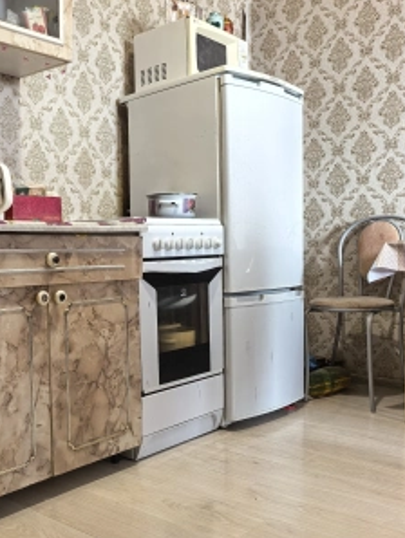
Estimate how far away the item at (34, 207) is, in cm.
196.5
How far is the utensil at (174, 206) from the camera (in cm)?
242.6
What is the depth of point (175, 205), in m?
2.364
